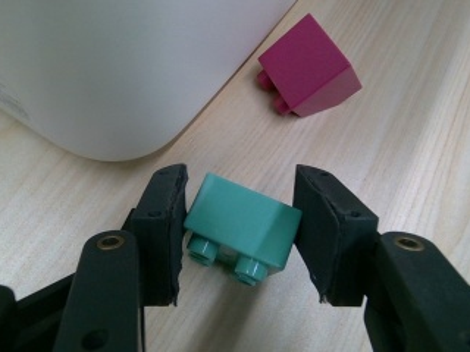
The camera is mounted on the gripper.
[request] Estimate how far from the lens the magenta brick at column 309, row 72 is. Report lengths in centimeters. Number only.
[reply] 13.4
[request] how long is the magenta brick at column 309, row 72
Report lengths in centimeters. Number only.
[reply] 3.9
